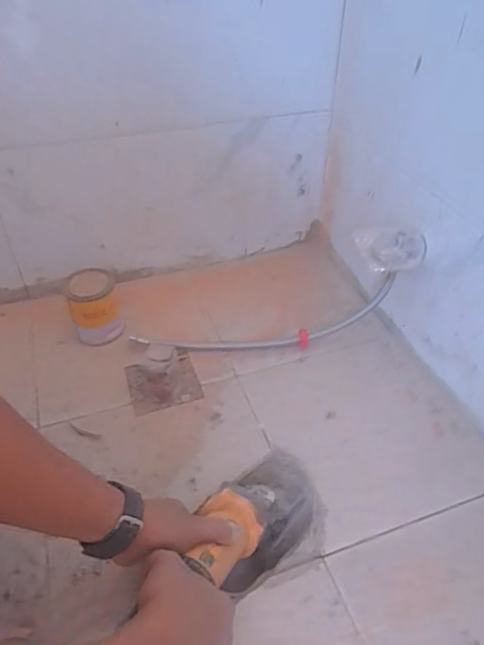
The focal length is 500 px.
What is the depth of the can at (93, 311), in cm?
82.7
